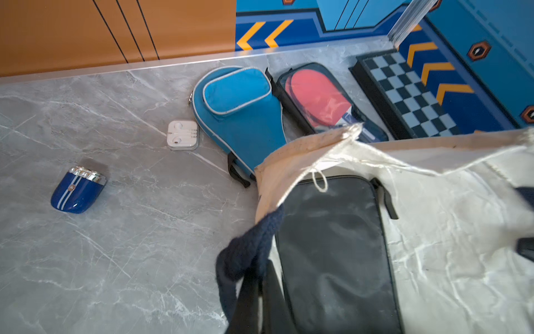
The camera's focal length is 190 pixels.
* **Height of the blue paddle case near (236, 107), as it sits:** 0.058 meters.
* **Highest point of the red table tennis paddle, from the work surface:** 0.035 meters.
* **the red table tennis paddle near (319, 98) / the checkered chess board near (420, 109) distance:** 0.277 meters.
